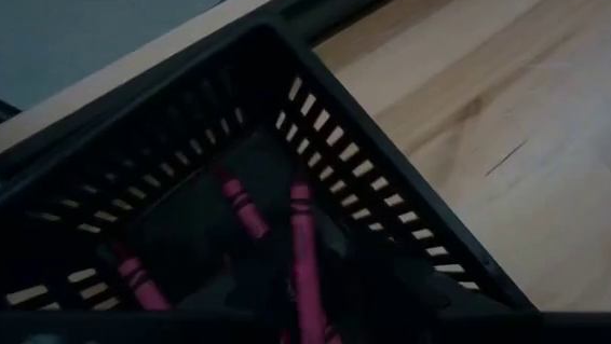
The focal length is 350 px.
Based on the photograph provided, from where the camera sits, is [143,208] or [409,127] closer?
[143,208]

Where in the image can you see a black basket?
[378, 188]

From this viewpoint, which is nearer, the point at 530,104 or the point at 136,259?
the point at 136,259

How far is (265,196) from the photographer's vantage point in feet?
0.476

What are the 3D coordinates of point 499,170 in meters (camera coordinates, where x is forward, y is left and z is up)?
(0.162, -0.088, 0.000)

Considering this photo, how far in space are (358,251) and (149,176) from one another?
8.0 centimetres

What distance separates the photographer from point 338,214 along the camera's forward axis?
0.478ft

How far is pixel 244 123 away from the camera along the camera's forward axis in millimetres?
141

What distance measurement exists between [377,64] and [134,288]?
0.139 meters

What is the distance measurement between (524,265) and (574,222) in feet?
0.109

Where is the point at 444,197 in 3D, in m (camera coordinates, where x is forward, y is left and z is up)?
(0.155, -0.061, -0.011)

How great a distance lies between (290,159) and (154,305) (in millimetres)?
77

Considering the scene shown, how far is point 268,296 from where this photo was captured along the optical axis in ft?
0.202

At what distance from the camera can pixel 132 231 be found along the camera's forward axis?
13.7 centimetres

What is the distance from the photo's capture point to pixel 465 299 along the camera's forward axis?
6.2 centimetres

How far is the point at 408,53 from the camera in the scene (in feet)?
0.547

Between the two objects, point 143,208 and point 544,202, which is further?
point 544,202

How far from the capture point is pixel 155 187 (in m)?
0.132
